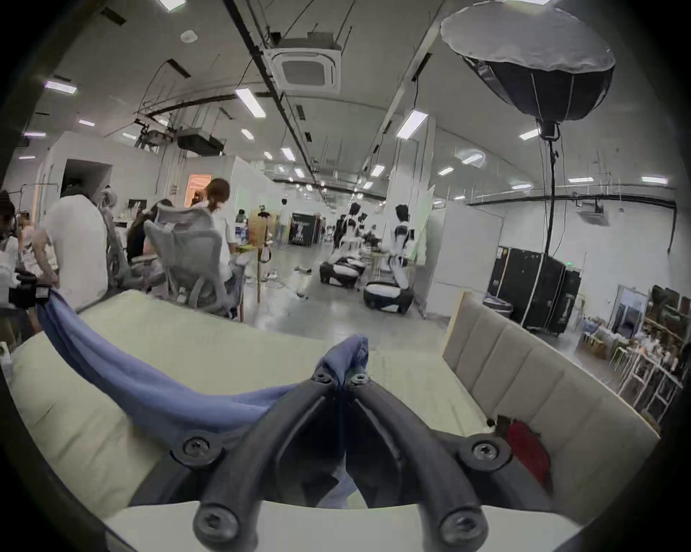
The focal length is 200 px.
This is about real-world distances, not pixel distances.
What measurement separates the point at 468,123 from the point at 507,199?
3.136 m

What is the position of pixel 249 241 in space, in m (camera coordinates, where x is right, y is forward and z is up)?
(-0.870, 1.705, 0.314)

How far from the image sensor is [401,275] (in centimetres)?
282.6

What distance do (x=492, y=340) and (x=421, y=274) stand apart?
107.13 inches

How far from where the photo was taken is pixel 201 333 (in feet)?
2.460

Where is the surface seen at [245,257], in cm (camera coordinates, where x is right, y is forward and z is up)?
(-68.5, 130.1, 13.0)

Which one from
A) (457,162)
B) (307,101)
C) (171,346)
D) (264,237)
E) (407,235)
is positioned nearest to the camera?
(171,346)

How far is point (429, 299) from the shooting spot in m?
2.810

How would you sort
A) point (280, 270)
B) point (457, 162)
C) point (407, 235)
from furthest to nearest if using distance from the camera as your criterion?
1. point (457, 162)
2. point (280, 270)
3. point (407, 235)

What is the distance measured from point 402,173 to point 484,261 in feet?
12.315

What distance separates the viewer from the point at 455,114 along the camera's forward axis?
3804 millimetres

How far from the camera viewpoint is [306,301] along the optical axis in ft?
8.708

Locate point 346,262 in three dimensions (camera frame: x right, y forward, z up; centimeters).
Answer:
(1.6, 394.2, 26.1)

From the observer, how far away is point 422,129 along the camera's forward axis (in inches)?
184.53

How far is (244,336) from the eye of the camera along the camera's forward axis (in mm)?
832

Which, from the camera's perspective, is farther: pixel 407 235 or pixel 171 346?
pixel 407 235

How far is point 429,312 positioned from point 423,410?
246.2cm

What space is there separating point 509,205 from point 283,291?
770.3 centimetres

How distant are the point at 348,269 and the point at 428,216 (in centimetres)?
171.0

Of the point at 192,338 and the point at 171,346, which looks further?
the point at 192,338

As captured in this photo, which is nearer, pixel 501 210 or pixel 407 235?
pixel 407 235

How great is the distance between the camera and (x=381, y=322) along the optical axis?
7.952 ft

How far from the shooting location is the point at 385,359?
2.888ft
